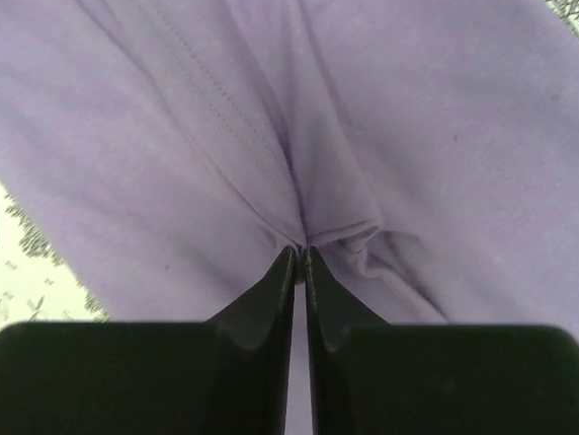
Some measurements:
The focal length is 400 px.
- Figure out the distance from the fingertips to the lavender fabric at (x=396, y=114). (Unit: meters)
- 0.069 m
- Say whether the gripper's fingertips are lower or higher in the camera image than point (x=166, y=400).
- higher
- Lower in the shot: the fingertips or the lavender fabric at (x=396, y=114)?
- the fingertips
